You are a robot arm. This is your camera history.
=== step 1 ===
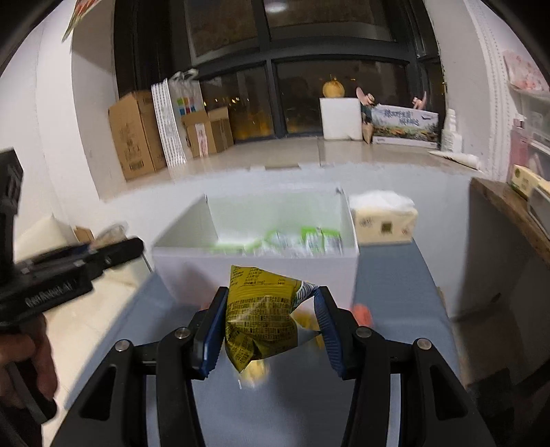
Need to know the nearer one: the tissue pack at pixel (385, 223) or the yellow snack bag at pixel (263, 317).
The yellow snack bag.
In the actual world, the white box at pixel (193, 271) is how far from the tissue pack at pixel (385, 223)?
~34.5 centimetres.
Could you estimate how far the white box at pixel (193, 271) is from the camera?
~26.8 centimetres.
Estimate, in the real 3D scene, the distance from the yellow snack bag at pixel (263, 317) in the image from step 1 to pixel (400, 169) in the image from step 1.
~52.5 centimetres.
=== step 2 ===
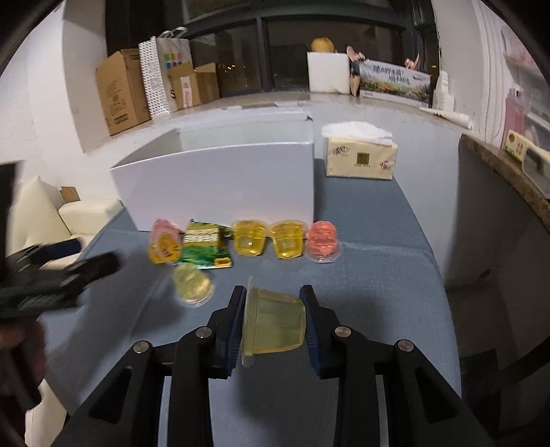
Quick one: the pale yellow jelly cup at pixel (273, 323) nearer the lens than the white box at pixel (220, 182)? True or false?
True.
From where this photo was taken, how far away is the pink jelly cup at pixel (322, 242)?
~22.2 centimetres.
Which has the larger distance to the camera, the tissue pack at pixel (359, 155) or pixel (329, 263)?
The tissue pack at pixel (359, 155).
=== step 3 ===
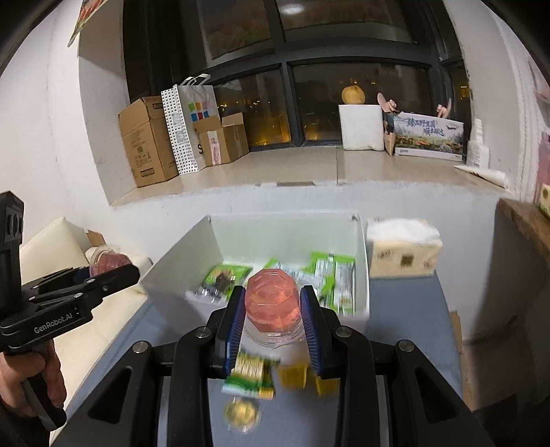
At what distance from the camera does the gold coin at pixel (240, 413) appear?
~17.7 centimetres.
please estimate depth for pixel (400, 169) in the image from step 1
~44.2 centimetres.
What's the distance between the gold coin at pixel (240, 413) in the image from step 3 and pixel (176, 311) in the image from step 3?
~15.2 centimetres.
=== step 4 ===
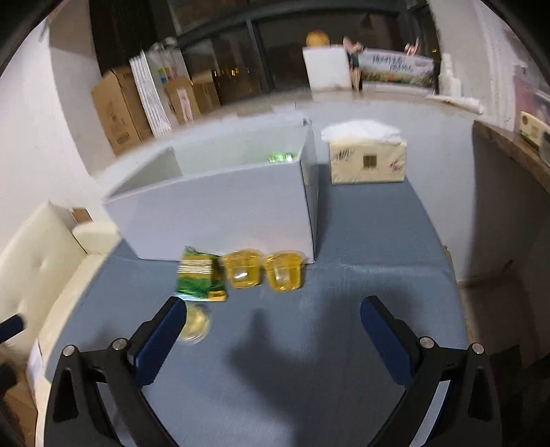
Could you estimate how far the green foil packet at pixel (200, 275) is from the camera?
~22.5 centimetres.
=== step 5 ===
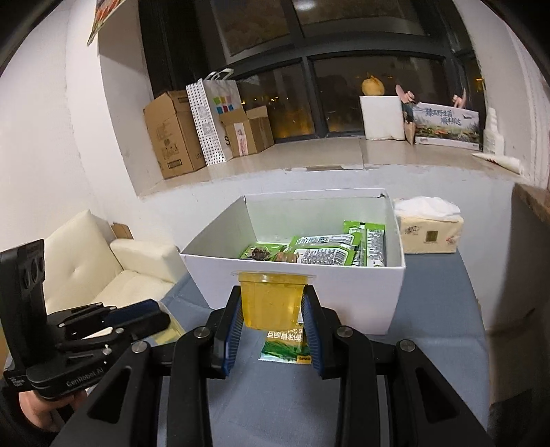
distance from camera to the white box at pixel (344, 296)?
~20.8 centimetres.
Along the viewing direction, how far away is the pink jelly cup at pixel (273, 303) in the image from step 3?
~12.5 centimetres.
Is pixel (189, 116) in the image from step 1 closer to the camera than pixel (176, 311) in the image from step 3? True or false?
False.
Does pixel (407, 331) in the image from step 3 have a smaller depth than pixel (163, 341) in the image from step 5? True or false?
False.
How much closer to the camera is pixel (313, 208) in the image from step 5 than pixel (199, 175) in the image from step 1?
18.0 centimetres.
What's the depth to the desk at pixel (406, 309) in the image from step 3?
~27.2 centimetres.
